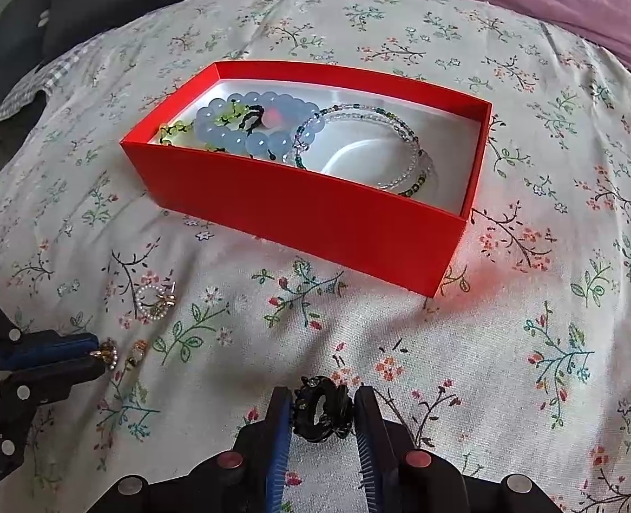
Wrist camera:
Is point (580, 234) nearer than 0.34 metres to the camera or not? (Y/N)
Y

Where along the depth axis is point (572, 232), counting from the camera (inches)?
~6.1 inches

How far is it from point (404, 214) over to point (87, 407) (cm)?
~17.6 centimetres

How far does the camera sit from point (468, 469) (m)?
~0.101 metres

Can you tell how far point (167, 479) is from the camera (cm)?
~11.2 centimetres

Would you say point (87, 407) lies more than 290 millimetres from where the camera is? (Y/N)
N

